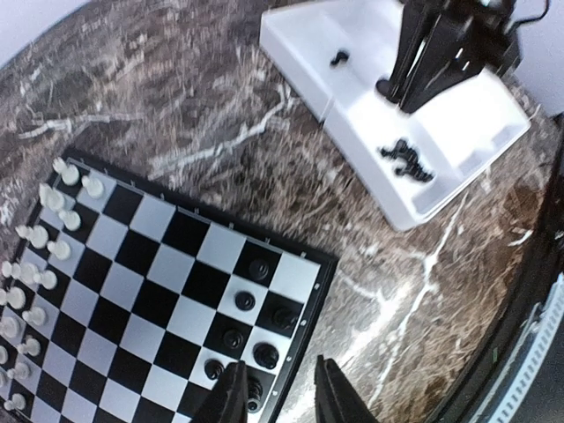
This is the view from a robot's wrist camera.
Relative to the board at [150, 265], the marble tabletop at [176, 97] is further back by 63 mm.
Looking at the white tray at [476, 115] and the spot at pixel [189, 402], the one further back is the white tray at [476, 115].
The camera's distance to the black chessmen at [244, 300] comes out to 227 mm.
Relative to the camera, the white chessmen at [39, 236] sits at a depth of 216 mm.
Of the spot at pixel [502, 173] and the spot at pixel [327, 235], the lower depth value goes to the spot at pixel [327, 235].
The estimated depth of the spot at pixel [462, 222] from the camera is 289 mm.
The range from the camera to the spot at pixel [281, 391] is 214 mm.
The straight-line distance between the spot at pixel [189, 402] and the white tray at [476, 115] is 461 mm.
